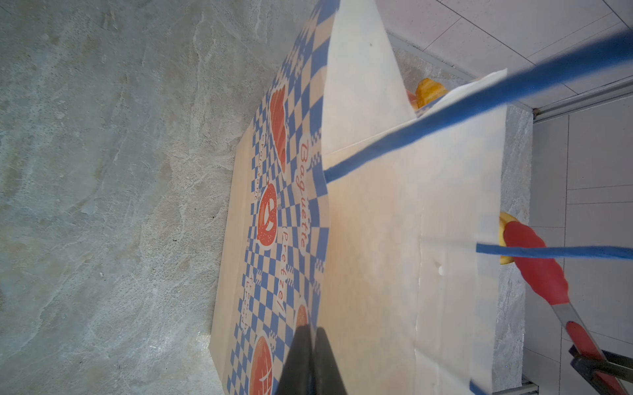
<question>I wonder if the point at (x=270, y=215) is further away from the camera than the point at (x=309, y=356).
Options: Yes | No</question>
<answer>Yes</answer>
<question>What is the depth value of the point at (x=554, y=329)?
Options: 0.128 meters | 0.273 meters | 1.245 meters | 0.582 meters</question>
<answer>0.582 meters</answer>
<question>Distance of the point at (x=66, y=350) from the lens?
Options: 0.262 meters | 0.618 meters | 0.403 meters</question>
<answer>0.262 meters</answer>
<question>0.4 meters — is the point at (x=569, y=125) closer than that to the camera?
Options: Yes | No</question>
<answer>No</answer>
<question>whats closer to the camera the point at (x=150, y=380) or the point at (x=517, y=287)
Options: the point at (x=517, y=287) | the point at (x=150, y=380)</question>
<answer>the point at (x=150, y=380)</answer>
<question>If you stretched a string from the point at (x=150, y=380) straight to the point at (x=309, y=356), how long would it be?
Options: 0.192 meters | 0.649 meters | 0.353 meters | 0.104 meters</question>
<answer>0.353 meters</answer>
